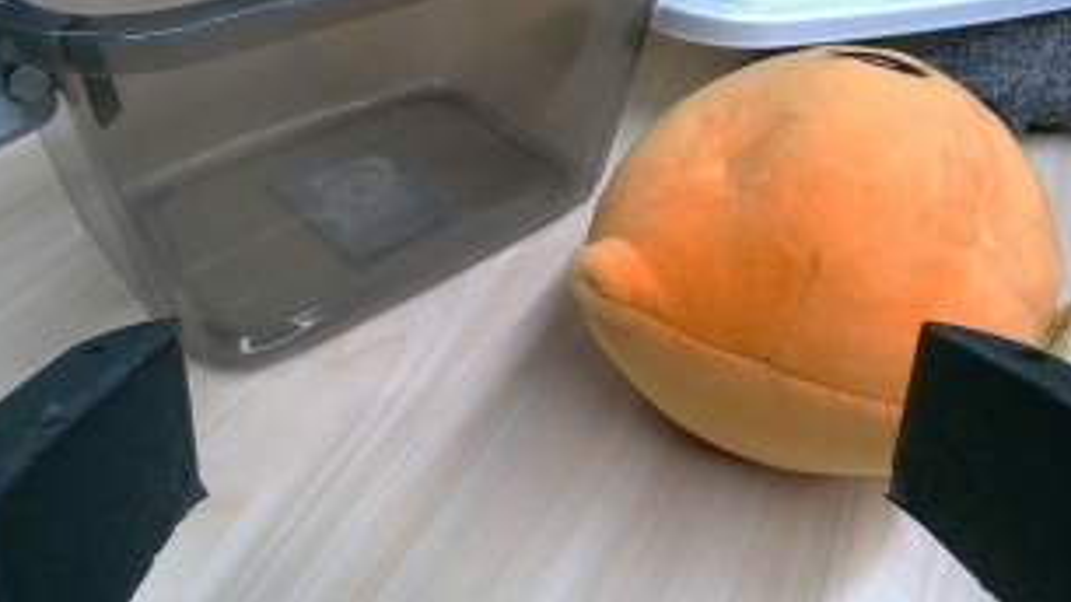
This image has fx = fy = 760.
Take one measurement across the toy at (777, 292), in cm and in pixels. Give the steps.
Real span ≈ 12.2 cm
Edges: (654, 402), (984, 110)
Span in the image = √((984 - 654)² + (402 - 110)²) = 441 px
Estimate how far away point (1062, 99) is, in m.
0.376
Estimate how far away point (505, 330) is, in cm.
27.7
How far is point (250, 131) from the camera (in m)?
0.199
